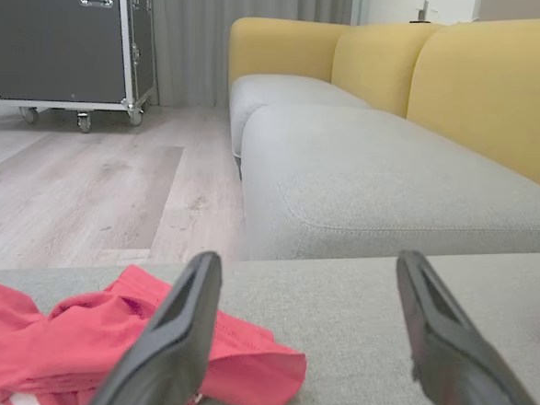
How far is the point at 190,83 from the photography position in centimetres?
356.3

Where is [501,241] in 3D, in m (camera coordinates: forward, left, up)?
(0.677, -0.364, -0.061)

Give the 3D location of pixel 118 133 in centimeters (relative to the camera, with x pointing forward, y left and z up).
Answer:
(258.5, 83.0, 38.0)

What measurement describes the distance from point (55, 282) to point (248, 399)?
0.793 ft

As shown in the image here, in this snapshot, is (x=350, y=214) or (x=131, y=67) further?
(x=131, y=67)

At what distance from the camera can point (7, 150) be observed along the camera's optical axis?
2.14 m

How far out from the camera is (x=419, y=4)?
2285 mm

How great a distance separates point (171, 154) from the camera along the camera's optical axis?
2206mm

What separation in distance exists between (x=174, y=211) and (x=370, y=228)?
1.01 metres

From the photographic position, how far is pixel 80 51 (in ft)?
7.83

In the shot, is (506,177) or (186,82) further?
(186,82)

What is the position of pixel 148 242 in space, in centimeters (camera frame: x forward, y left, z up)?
(131.8, 34.4, -11.7)

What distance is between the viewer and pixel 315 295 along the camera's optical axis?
1.232 feet

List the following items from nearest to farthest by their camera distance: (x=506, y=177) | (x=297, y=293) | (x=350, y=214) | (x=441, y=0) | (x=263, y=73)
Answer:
(x=297, y=293) < (x=350, y=214) < (x=506, y=177) < (x=441, y=0) < (x=263, y=73)

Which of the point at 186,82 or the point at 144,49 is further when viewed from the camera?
the point at 186,82

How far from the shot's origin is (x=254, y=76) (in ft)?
8.45

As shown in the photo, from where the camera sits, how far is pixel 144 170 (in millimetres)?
1957

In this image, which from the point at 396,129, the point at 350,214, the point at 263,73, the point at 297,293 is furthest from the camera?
the point at 263,73

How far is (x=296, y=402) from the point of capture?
0.26 metres

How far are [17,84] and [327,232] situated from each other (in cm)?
230.7

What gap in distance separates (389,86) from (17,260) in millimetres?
1406

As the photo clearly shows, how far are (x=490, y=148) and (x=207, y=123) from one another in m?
2.07

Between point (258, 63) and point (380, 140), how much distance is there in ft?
6.05
